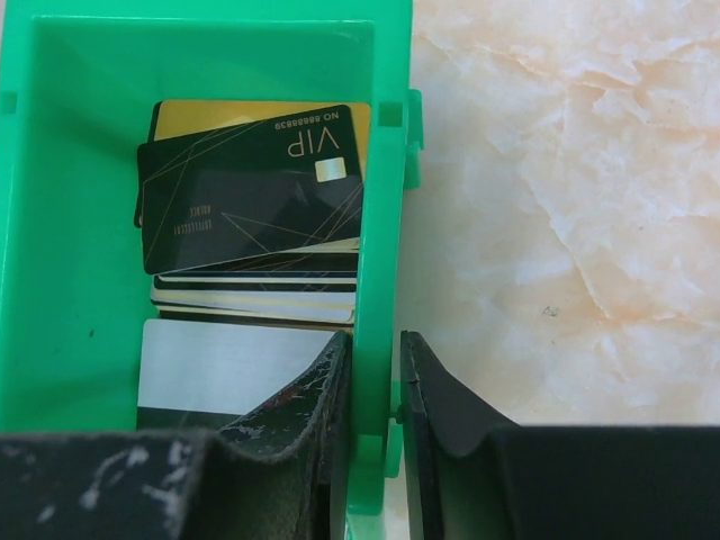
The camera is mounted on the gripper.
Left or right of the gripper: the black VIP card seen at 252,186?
Left
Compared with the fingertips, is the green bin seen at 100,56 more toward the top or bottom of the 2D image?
Top
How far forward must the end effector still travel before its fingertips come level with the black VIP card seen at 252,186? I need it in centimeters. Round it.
Roughly 6cm
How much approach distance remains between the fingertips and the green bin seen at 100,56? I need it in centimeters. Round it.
Roughly 7cm
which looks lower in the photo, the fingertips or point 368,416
Point 368,416
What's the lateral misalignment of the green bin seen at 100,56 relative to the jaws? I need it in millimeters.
Left 90mm
